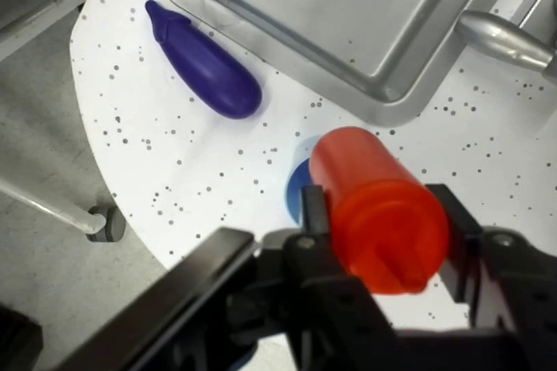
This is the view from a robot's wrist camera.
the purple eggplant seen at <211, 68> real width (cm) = 2.8
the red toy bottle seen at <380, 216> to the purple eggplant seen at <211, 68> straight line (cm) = 17.5
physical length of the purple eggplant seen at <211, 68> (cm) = 7.9
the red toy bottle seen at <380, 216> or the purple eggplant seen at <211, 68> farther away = purple eggplant
